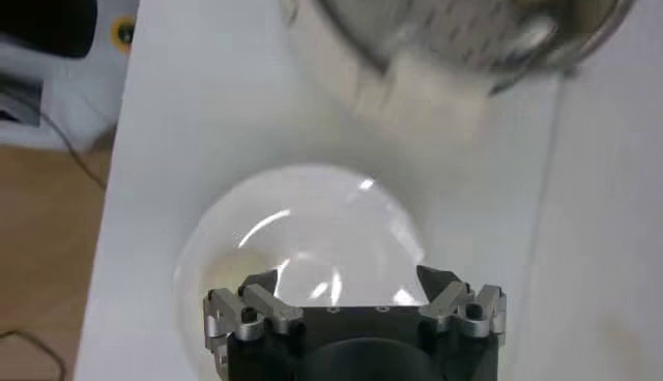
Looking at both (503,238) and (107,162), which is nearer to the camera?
(503,238)

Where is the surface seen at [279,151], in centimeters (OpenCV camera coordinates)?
(-6.7, -5.5, 41.9)

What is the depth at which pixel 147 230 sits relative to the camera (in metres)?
0.384

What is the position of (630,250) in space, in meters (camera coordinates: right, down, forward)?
(0.504, 0.091, 0.574)

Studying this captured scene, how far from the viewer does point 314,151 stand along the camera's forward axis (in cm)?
43.0

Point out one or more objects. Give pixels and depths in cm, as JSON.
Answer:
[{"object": "plate", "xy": [312, 228], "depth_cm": 42.8}]

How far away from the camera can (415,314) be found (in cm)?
15.8

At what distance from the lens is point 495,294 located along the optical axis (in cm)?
17.0

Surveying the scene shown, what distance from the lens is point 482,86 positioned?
10.12 inches

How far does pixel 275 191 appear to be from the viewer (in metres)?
0.400

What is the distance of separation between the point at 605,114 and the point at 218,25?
0.592 m

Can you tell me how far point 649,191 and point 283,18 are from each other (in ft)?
2.146

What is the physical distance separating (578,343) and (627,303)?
117mm

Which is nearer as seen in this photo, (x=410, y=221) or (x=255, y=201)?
(x=255, y=201)

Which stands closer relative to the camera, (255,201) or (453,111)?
(453,111)

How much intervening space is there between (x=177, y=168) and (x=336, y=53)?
0.219 meters

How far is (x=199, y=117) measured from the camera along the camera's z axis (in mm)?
392

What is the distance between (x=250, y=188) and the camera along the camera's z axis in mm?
388
